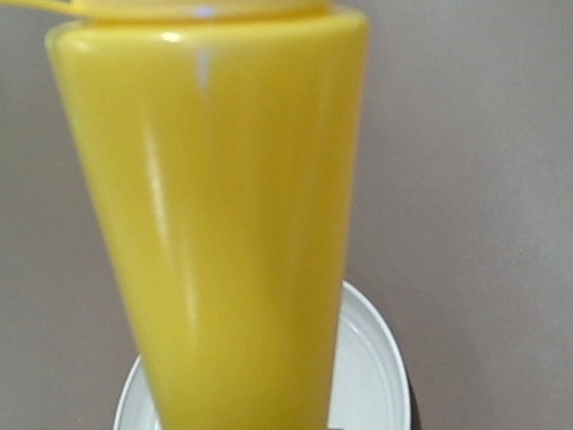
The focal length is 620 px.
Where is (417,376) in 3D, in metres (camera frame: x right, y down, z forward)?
(0.075, 0.092, 0.342)

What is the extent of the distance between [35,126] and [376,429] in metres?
0.47

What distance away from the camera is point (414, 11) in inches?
18.25

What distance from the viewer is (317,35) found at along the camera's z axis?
7.1 centimetres

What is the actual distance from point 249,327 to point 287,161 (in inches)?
0.95

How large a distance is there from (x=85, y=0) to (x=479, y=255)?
1.046 feet

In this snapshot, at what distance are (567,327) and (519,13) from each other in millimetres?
222

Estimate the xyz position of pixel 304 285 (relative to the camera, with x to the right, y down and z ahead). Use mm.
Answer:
(3, 10, 86)

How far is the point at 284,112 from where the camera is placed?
0.07m

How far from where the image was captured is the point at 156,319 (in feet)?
0.28

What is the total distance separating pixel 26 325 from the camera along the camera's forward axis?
512 millimetres

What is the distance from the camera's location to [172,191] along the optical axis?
0.243ft

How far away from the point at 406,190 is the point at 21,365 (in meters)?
0.33

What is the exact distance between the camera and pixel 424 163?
1.320 feet

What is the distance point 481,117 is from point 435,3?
11.2 centimetres

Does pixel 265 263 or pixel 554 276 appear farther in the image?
pixel 554 276

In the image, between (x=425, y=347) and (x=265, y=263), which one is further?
(x=425, y=347)

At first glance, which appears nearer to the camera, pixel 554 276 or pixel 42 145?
pixel 554 276

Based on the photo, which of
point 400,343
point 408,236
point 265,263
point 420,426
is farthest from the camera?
point 408,236

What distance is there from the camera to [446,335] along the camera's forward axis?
34.5cm

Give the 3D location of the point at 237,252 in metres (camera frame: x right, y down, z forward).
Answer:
(-0.006, 0.005, 0.078)

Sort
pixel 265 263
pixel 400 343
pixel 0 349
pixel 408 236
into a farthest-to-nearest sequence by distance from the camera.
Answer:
pixel 0 349, pixel 408 236, pixel 400 343, pixel 265 263

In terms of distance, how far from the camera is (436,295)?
0.36m
